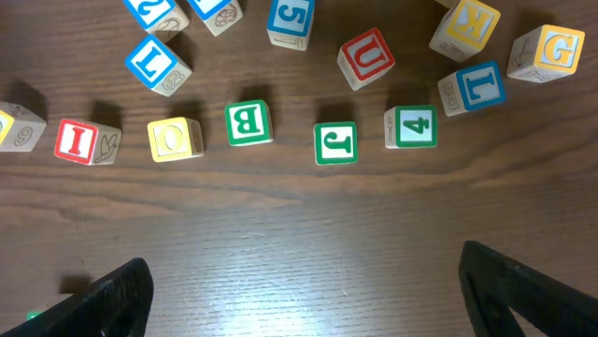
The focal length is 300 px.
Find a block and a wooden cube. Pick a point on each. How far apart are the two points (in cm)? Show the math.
Block: pixel (547, 50), depth ~ 21.3 cm
Wooden cube: pixel (88, 140), depth ~ 22.5 cm
Gap in the image plane ~ 33.9 cm
Depth gap = 22.5 - 21.3 = 1.2 cm
Distance = sqrt(gap in the image plane**2 + depth gap**2) = sqrt(33.9**2 + 1.2**2) = 33.9 cm
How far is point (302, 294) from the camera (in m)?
0.256
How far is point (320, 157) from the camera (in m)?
0.221
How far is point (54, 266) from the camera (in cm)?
26.1
